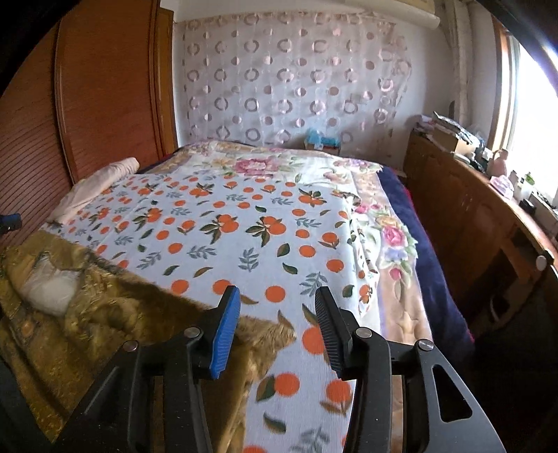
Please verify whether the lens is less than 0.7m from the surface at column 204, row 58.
No
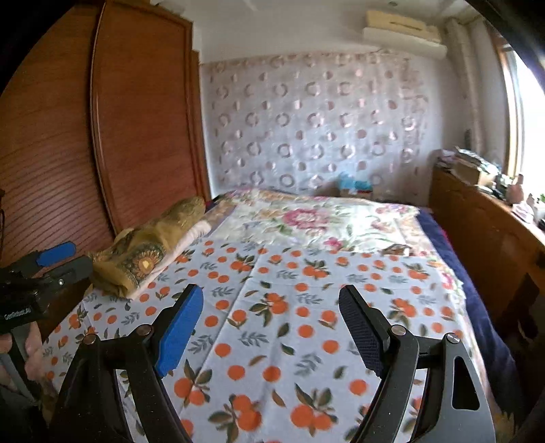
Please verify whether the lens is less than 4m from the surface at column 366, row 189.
Yes
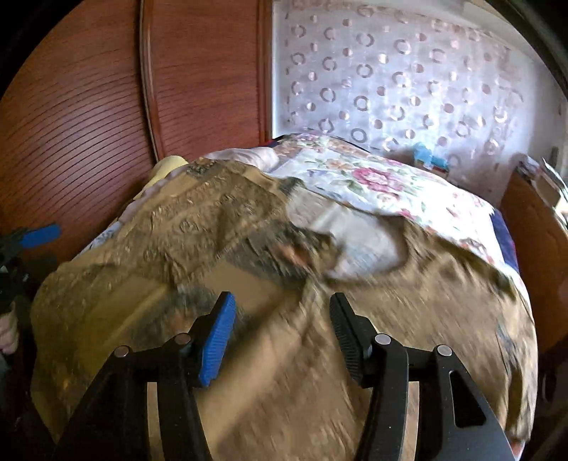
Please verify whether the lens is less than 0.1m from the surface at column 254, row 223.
No
